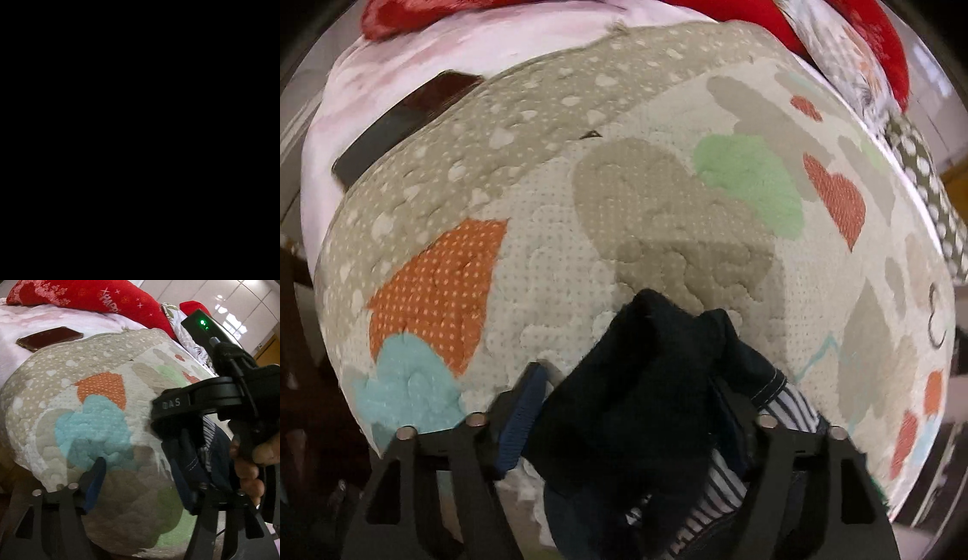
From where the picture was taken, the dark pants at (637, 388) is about 10 centimetres away.
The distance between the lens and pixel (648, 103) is 16 centimetres.
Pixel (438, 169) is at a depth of 12 centimetres.
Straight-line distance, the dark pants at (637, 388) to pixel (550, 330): 5 centimetres.
